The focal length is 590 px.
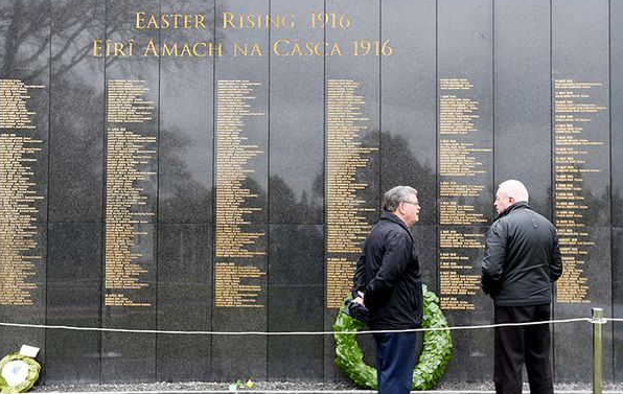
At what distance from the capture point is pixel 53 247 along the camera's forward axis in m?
7.42

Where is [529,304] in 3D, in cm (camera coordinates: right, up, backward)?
(190, -94, -509)

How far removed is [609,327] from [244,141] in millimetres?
5105

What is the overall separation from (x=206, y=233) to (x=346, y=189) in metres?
1.86

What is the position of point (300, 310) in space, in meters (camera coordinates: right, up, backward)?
(-0.14, -1.43, -7.35)

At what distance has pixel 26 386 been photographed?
6999mm

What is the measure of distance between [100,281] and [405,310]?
420 cm

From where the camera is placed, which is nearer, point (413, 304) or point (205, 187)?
point (413, 304)

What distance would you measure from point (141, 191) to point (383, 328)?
12.8ft

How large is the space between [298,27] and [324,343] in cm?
405

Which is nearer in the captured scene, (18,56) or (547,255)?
(547,255)

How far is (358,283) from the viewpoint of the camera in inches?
209

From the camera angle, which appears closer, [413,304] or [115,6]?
[413,304]

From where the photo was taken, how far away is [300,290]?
7.37 meters

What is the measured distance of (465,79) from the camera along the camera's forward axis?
7470mm

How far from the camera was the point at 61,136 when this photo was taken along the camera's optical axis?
7.53 metres

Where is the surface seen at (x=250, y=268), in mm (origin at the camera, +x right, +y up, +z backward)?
(-771, -897, -7394)

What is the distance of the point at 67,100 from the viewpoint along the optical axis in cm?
756

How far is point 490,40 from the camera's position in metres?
7.49

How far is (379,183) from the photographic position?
7.45 metres

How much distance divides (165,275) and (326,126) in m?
2.78
